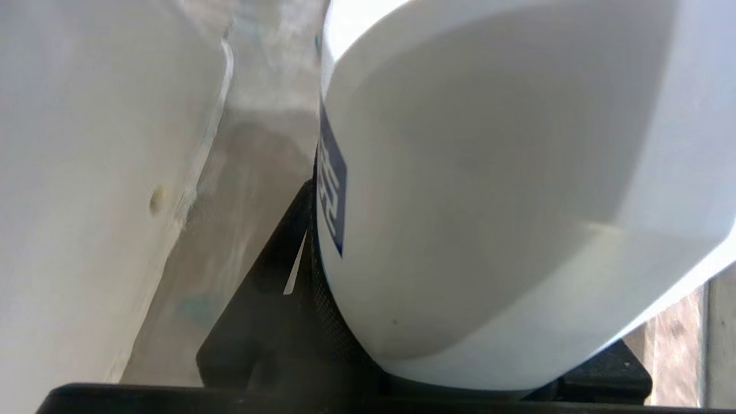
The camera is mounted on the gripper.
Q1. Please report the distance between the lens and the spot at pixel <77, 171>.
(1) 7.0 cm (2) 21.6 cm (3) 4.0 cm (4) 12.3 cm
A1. (2) 21.6 cm

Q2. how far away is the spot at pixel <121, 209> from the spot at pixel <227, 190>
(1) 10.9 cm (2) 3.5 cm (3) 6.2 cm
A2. (3) 6.2 cm

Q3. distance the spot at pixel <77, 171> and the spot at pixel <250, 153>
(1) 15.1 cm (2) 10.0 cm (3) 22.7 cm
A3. (2) 10.0 cm

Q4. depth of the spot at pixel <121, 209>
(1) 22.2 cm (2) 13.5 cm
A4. (1) 22.2 cm

